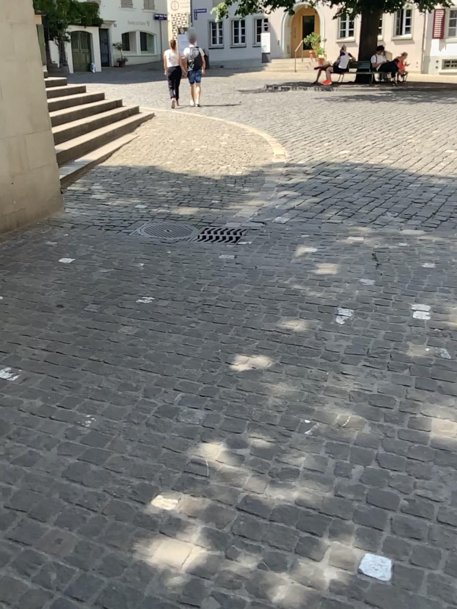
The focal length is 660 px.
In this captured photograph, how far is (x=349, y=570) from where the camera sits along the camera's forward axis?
1.88 m

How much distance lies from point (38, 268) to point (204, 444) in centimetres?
236

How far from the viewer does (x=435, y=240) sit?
4.90 metres

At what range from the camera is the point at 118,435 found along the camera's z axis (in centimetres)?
250

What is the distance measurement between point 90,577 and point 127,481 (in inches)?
17.2

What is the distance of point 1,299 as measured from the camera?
3810 mm

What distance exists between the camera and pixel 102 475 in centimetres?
226

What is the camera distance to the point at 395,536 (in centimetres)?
202

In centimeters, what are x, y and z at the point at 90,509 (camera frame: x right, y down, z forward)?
(-44, 65, 209)

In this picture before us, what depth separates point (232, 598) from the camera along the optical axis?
177cm

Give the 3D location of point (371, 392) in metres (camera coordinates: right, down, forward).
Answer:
(0.61, 0.38, 2.85)

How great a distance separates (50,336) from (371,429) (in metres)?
1.68

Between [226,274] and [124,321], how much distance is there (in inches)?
36.4

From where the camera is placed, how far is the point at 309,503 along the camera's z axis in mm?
2156

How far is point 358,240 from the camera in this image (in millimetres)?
4866

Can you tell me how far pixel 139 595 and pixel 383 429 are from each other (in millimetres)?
1205

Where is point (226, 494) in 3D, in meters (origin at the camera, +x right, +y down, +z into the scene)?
(-0.01, 0.62, 2.19)

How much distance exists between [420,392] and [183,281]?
5.79 feet
